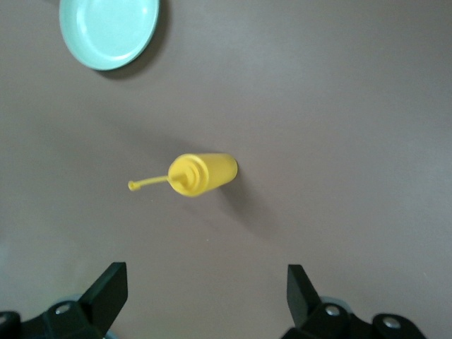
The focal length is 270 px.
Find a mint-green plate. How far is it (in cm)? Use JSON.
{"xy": [106, 33], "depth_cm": 48.2}
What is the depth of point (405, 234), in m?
0.367
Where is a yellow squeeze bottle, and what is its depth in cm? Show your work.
Pixel: (195, 174)
Edge pixels: (182, 155), (183, 195)
Size in pixels = sqrt((183 - 182)^2 + (195 - 155)^2) = 40 px
True size: about 4.5 cm
Distance = focal length * true size / size in pixels = 270 * 4.5 / 40 = 30.4 cm
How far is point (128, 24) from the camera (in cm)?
46.6
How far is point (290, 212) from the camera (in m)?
0.410
